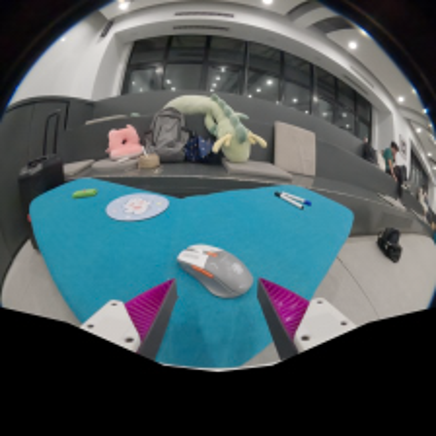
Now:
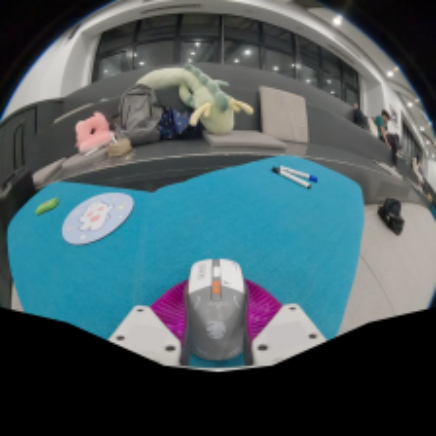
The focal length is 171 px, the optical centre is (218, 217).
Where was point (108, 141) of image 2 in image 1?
[138, 153]
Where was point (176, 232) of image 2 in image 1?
[201, 222]
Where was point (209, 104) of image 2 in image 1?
[230, 135]
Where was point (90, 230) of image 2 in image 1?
[134, 214]
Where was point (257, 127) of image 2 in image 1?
[270, 159]
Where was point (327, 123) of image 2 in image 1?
[335, 158]
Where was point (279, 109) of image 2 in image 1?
[290, 144]
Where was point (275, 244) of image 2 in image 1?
[266, 236]
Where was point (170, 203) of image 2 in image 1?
[196, 206]
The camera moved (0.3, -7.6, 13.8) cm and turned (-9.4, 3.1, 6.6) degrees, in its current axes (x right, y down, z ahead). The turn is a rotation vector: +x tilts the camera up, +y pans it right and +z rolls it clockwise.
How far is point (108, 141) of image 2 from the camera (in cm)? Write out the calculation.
Match in image 1: (138, 153)
Lens distortion: too large to triangulate
Depth ≈ 86.4 cm
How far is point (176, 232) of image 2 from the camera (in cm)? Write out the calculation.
Match in image 1: (201, 222)
Lens distortion: small
Corrected for the turn = (201, 222) rotated by (9.4, -3.1, -6.6) degrees = (190, 196)
Parallax in y = 196 − 232 = -36 px
Pixels from centre = 196 − 217 = -21 px
Depth = (focal length × move down − pixels from centre × move ahead) / parallax = (171 × (-7.6) − (-21) × 13.8) / (-36) = (-1299.6 − (-289.8)) / (-36) = -1009.8 / (-36) = 28.0 cm
